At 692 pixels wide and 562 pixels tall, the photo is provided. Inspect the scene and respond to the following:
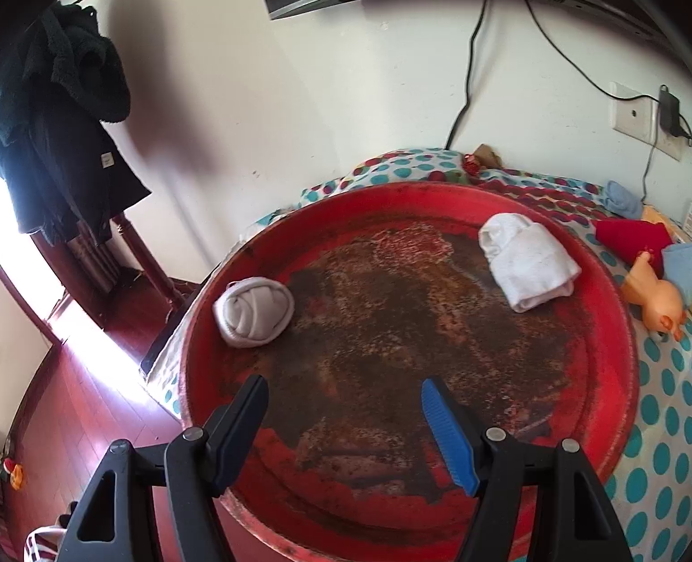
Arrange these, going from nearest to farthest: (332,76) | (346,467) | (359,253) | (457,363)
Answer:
(346,467) < (457,363) < (359,253) < (332,76)

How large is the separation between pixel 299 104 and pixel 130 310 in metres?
1.718

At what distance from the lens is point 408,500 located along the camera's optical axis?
10.6cm

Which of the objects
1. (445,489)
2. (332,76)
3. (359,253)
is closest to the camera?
(445,489)

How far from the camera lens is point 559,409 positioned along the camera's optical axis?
0.118 meters

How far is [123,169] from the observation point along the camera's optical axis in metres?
0.541

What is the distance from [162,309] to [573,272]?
5.483 feet

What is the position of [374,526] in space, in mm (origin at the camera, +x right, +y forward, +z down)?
(15, 98, 122)

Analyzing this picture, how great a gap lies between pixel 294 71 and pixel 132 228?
0.707m

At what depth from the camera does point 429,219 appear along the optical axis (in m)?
0.289

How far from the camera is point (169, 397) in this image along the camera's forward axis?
353 mm

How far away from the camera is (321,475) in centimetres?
12.5

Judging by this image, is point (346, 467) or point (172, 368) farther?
point (172, 368)

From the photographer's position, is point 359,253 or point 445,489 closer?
point 445,489

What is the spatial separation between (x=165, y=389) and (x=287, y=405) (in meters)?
0.349

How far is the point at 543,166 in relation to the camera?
1.130 ft

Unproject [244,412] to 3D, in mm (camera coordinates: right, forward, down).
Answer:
(-34, 81, 43)

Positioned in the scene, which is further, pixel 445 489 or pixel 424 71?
pixel 424 71

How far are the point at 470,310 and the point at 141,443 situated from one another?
3.938 feet

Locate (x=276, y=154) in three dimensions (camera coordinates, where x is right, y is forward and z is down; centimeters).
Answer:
(-15.3, 56.2, -28.5)

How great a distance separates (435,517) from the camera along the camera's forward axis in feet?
0.312

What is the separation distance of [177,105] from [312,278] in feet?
2.319

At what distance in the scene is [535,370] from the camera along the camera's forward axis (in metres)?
0.143
